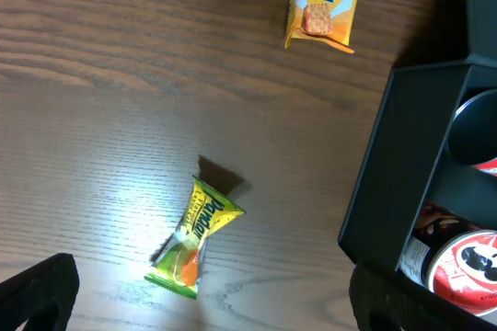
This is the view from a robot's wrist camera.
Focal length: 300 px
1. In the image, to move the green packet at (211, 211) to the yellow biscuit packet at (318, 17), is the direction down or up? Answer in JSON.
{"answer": "up"}
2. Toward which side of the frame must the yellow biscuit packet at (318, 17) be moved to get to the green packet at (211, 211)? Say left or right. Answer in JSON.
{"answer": "left"}
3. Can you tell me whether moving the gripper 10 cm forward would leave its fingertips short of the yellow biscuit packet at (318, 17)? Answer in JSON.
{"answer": true}
